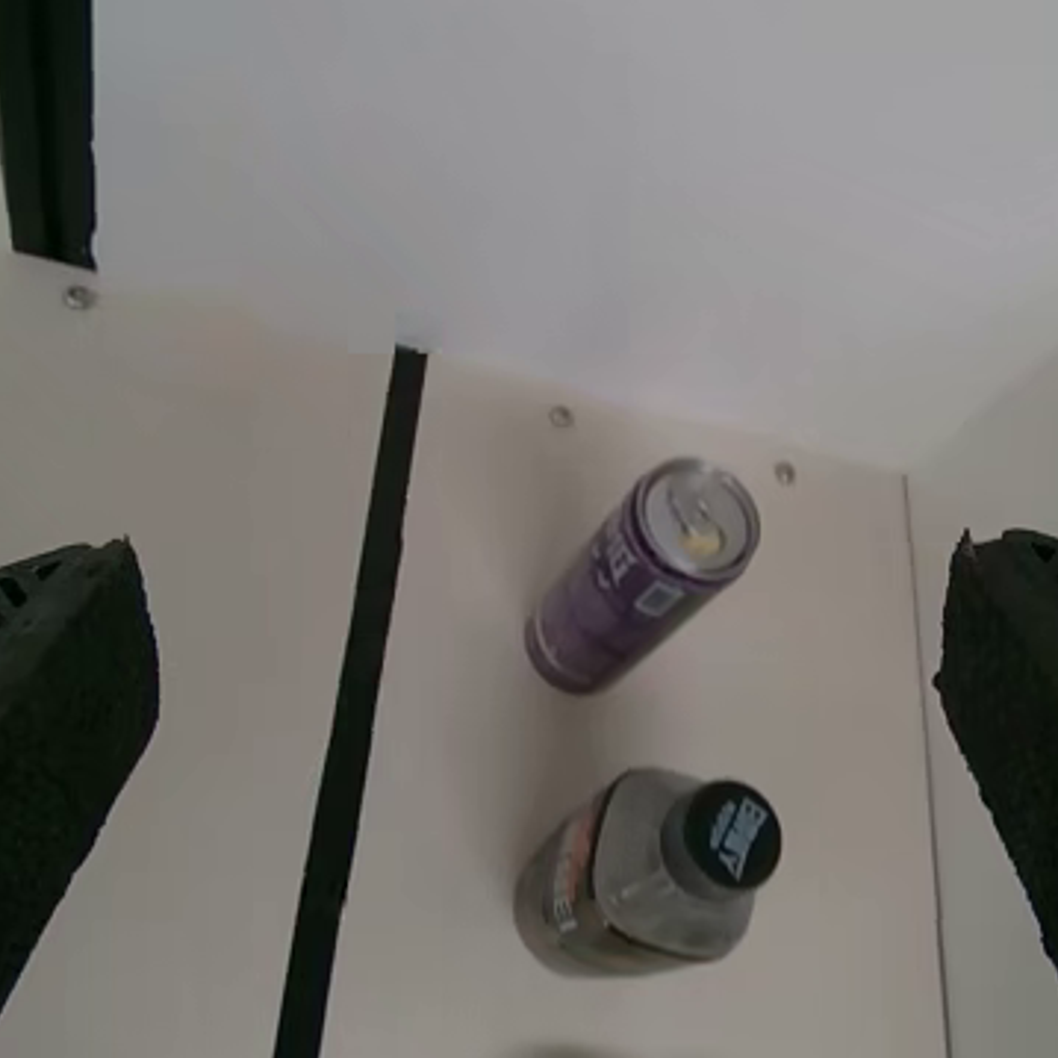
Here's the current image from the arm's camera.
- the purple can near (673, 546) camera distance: 46 cm
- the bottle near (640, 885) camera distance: 41 cm
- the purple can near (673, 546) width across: 5 cm
